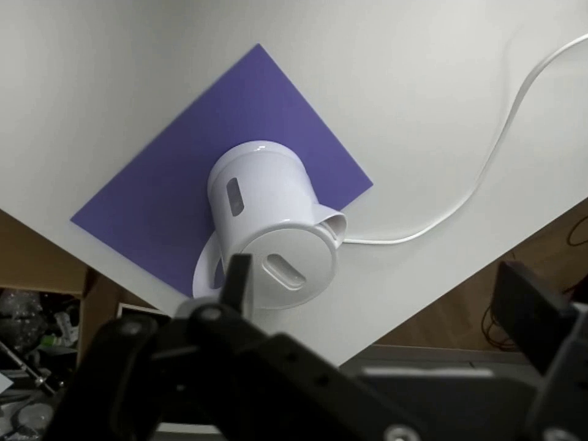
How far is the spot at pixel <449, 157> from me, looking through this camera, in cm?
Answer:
66.9 cm
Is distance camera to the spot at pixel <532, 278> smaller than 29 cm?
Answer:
Yes
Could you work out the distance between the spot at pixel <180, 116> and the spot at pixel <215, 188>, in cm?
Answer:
9.5 cm
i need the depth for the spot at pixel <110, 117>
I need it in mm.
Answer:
520 mm
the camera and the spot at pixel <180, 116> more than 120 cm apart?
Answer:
No
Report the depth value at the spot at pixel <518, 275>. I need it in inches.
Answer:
5.7 in
